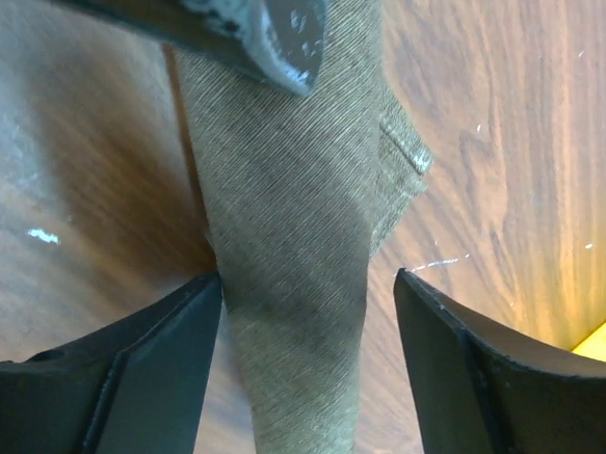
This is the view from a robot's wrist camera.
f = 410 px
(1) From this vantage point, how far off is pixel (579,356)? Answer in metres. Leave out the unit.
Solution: 0.071
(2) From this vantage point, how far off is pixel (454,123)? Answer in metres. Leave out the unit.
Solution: 0.167
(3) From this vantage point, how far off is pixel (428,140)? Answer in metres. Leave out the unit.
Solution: 0.166
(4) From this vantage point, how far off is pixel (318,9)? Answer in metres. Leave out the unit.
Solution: 0.084
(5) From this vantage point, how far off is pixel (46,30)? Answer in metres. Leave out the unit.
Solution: 0.106
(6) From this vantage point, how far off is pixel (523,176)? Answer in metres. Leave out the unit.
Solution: 0.196
